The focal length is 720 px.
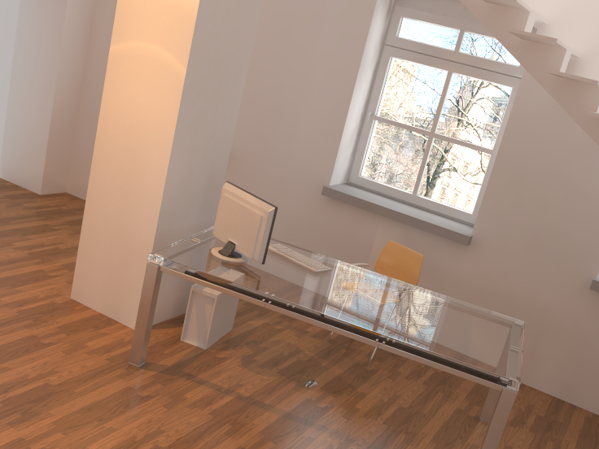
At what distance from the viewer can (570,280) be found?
5.43 metres

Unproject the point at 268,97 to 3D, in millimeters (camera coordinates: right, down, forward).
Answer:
(-270, -1129, 6459)

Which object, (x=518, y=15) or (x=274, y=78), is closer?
(x=518, y=15)

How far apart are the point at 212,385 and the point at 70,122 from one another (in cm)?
406

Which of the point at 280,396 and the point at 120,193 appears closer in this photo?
the point at 280,396

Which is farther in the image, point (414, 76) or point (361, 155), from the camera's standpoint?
point (414, 76)

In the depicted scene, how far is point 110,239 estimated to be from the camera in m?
4.98

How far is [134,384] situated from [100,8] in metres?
4.37

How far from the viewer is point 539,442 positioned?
15.7ft

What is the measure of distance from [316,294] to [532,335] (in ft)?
7.24

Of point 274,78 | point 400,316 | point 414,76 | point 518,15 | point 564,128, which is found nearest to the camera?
point 400,316

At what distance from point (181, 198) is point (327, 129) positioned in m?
1.79

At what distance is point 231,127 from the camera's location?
5178 millimetres

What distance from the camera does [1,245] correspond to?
5.88m

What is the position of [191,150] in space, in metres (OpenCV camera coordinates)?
(-0.72, -0.50, 4.84)

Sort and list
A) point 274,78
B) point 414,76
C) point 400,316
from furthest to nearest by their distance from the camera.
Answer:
1. point 414,76
2. point 274,78
3. point 400,316

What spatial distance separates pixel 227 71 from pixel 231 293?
160 centimetres

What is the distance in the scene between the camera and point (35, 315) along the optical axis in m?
4.84

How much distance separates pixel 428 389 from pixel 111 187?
2.65 m

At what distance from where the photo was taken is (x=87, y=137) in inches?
295

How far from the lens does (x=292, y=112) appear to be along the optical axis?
6366 mm

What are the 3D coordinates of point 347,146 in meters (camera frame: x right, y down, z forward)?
(0.42, -0.68, 6.34)

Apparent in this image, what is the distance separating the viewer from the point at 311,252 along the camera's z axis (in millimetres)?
5120
